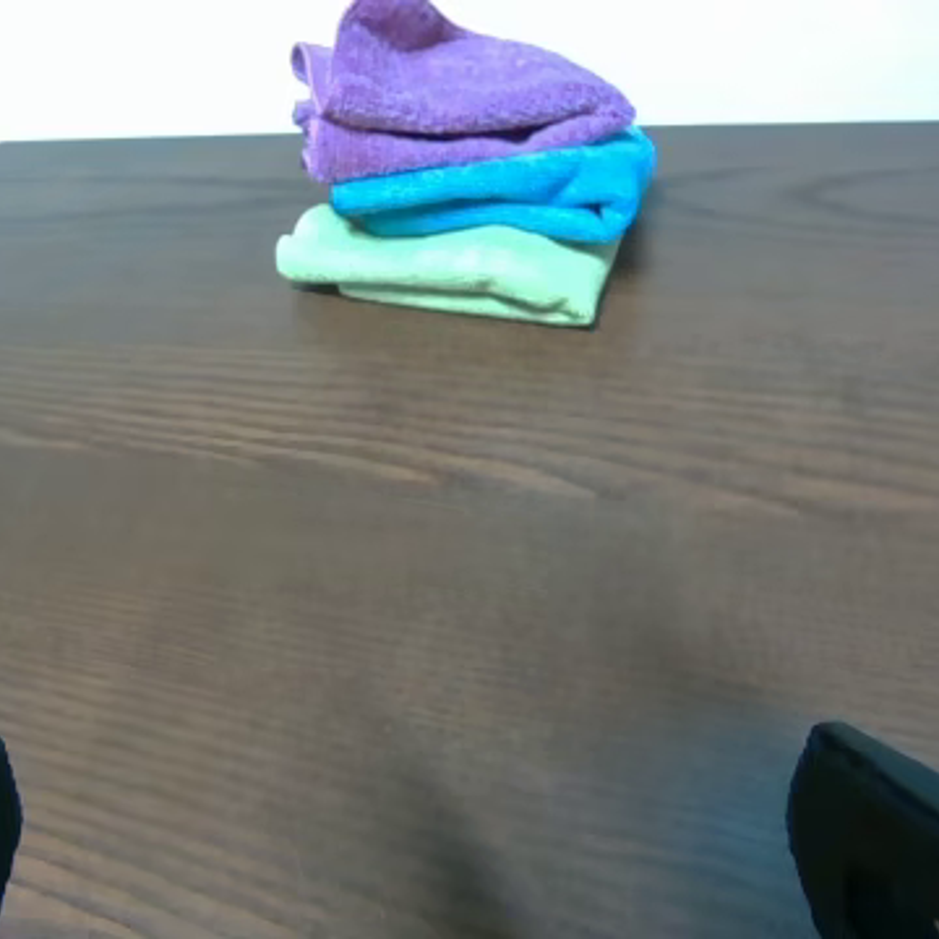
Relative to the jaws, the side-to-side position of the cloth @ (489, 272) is 2 in right.
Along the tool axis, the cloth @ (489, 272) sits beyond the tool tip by 12 in.
